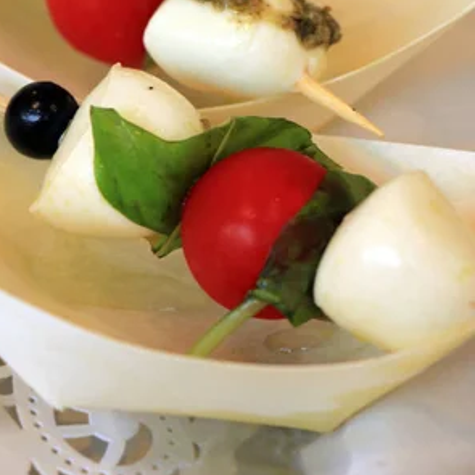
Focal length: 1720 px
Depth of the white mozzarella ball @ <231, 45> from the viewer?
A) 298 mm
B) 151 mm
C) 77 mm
A) 298 mm
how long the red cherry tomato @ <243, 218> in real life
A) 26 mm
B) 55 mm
A) 26 mm
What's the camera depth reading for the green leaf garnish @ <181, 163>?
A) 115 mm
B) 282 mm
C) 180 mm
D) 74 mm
B) 282 mm
